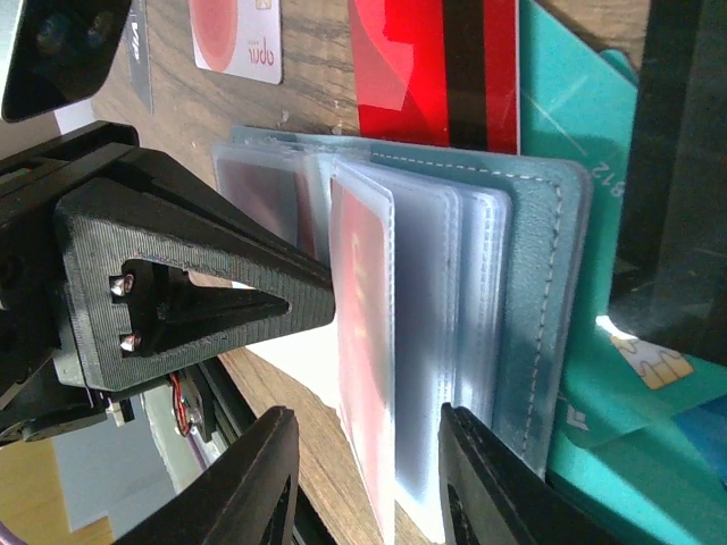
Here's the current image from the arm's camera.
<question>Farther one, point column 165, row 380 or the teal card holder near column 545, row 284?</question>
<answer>Point column 165, row 380.</answer>
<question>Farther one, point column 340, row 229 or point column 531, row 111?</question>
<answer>Point column 340, row 229.</answer>
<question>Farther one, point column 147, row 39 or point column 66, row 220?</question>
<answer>Point column 147, row 39.</answer>
